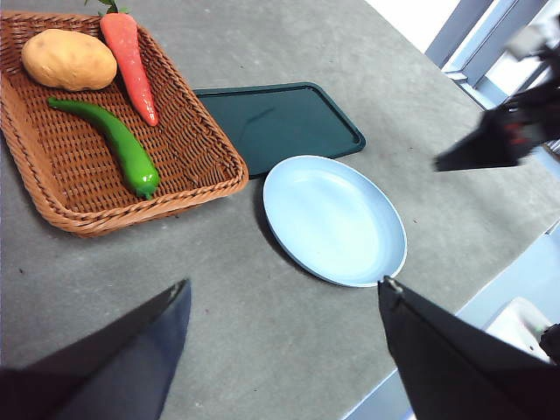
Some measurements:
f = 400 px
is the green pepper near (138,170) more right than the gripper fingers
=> no
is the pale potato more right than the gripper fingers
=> no
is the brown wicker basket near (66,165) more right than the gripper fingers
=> no
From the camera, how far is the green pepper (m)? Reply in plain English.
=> Seen from the camera, the green pepper lies at a depth of 0.388 metres.
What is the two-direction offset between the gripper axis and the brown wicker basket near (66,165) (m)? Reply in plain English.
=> Aligning the claw with the brown wicker basket near (66,165) in the gripper's own frame takes 0.216 metres left and 0.025 metres down.
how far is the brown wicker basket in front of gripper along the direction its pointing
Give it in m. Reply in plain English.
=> Measured along the approach axis, the fingertips are short of the brown wicker basket by 0.269 metres.
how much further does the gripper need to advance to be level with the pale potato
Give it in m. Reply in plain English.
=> For the fingertips to be even with the pale potato, the arm must advance 0.331 metres.
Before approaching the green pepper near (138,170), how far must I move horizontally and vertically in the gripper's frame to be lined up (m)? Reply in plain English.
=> In gripper coordinates, pointing the fingers straight at the green pepper near (138,170) calls for a shift of 0.144 metres left and 0.027 metres down.
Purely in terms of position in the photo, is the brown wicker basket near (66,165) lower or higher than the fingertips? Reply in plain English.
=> In the photo, the brown wicker basket near (66,165) appears higher than the fingertips.
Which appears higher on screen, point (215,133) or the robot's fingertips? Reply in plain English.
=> Point (215,133) is higher in the photo.
